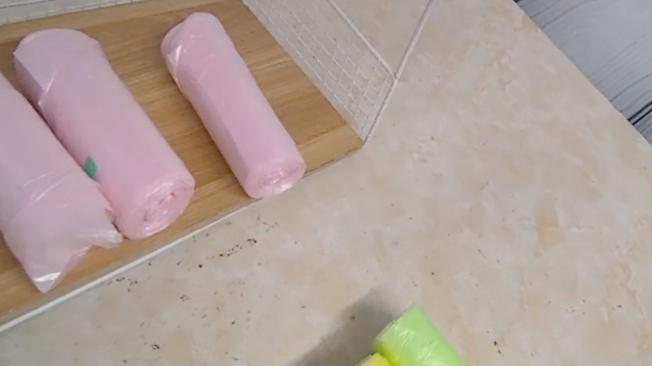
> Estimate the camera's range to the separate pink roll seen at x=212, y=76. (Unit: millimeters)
406
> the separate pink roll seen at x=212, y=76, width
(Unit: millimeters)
43
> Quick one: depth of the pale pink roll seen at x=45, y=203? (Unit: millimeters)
304
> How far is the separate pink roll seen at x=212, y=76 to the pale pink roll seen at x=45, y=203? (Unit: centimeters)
13.8
